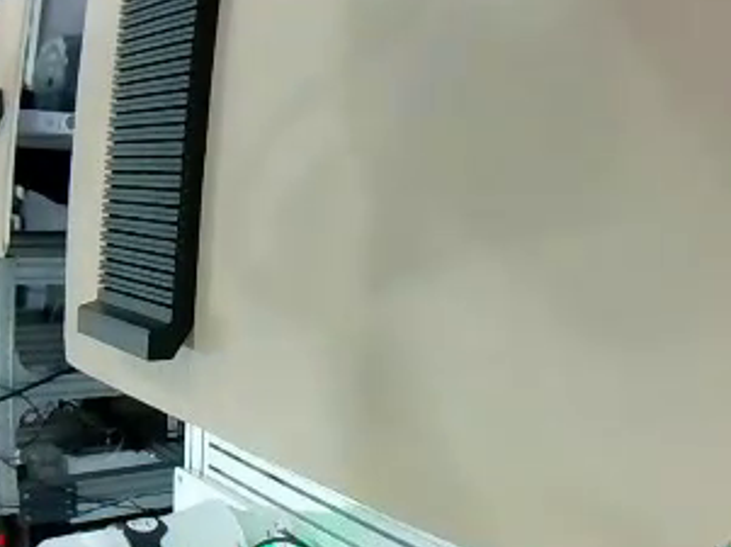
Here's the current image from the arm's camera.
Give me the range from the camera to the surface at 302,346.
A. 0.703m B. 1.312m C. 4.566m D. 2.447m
A.
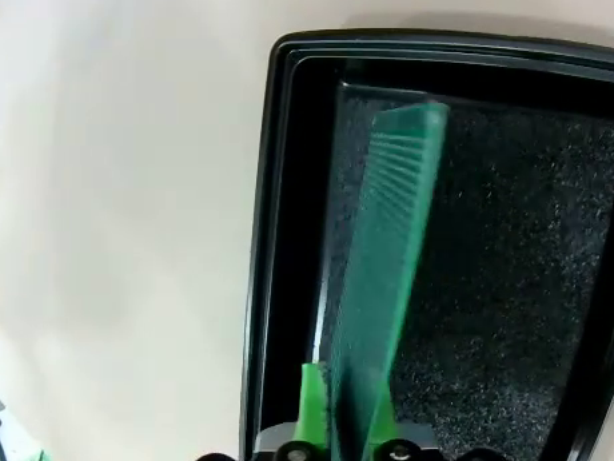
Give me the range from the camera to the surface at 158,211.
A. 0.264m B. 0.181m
A.
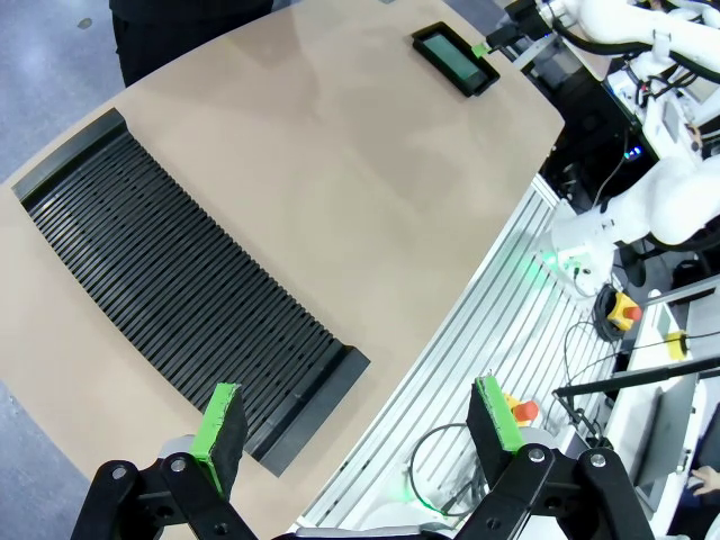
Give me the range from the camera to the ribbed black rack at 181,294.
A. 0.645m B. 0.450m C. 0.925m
B.
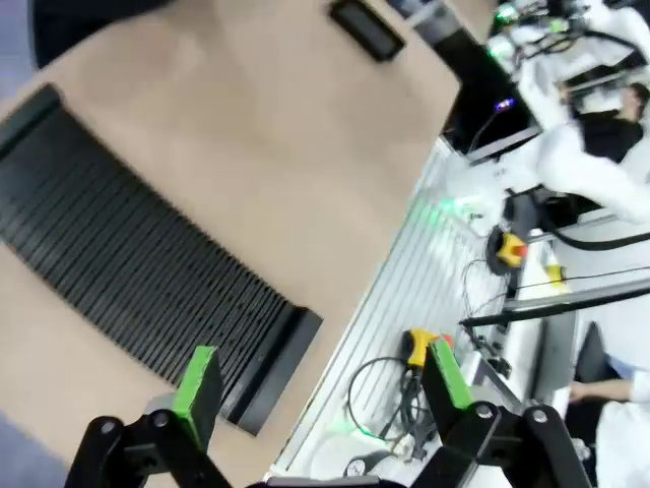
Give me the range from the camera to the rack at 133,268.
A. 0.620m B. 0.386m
B.
